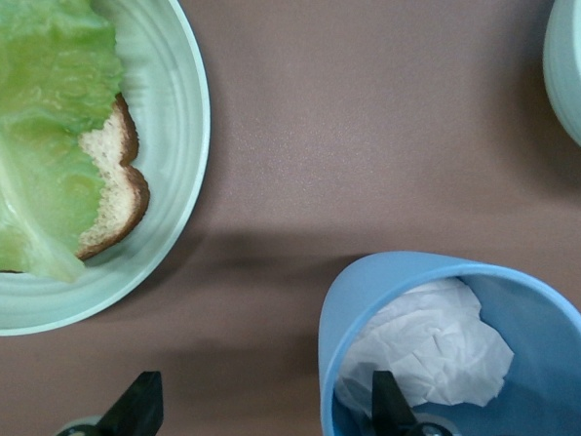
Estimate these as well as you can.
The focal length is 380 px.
Q: Taking the green plate at <164, 87> as reference, does the light-blue cup at <547, 405> lie to the right or left of it in the picture?
A: Right.
Q: To put the green plate at <164, 87> at the light-blue cup at <547, 405>, which way in the frame must it move? Answer with up or down.
A: Down.
Q: To end up at the light-blue cup at <547, 405>, does the green plate at <164, 87> have to move farther from the camera or closer to it?
A: Closer.
